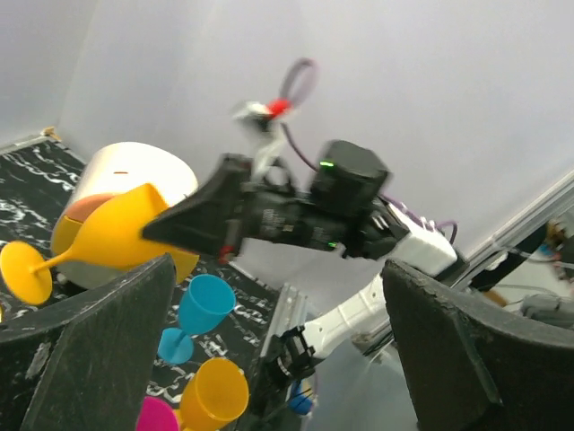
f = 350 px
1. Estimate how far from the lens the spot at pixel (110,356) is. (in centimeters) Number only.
9.6
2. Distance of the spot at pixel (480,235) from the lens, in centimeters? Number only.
79.0
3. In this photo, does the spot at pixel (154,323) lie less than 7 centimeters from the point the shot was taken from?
No.
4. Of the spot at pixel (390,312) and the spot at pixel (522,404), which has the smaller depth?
spot at pixel (522,404)
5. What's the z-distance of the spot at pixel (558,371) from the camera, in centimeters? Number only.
5.4
